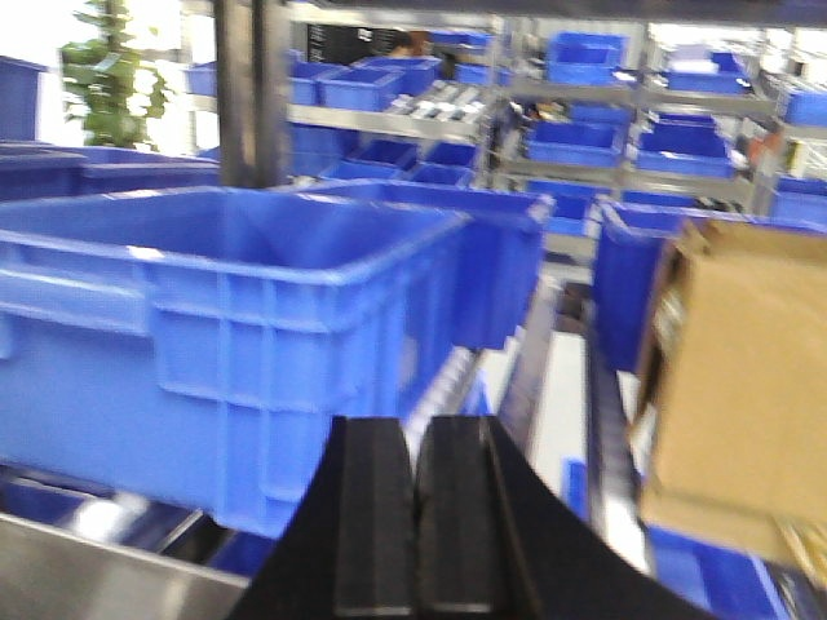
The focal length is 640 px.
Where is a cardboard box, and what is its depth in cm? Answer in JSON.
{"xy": [733, 358], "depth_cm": 41.0}
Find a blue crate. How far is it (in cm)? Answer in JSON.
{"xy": [199, 326], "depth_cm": 37.2}
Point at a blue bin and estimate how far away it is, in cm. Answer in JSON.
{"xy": [18, 76], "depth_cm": 126.8}
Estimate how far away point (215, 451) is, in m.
0.393
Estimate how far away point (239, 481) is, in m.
0.390
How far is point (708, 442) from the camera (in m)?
0.423
